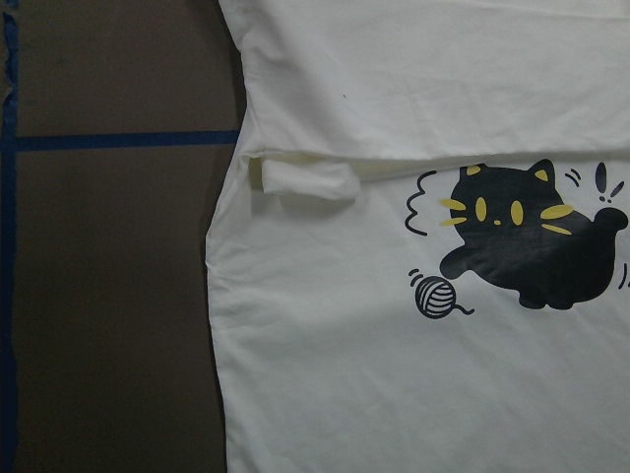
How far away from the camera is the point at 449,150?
1.168ft

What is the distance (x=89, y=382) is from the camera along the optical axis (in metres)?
0.293

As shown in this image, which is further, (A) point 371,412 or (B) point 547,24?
(B) point 547,24

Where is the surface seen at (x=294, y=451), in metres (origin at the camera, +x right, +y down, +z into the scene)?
(-0.014, 0.142, 0.307)

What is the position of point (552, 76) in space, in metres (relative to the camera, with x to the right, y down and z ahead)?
(0.199, -0.137, 0.383)

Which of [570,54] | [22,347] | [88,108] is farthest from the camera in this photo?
[570,54]

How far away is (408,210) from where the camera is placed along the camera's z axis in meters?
0.344

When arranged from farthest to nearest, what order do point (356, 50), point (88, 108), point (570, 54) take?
point (570, 54)
point (356, 50)
point (88, 108)

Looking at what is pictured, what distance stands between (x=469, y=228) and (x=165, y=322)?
231 millimetres

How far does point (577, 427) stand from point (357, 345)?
6.97 inches

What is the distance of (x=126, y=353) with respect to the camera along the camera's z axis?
30.0 cm

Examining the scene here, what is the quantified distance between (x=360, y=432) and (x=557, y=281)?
19.0 cm

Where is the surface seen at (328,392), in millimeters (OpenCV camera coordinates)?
(9, 106, 316)

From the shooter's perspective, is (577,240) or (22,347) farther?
(577,240)

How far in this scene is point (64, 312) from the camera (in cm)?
29.8

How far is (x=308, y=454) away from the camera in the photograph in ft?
1.009

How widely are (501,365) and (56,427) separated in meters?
0.304

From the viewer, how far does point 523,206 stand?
36.1 centimetres

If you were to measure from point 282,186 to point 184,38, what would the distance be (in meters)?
0.135

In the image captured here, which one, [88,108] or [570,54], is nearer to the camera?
[88,108]

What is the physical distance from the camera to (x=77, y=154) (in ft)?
1.034

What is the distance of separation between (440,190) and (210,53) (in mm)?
202

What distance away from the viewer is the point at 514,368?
1.107ft
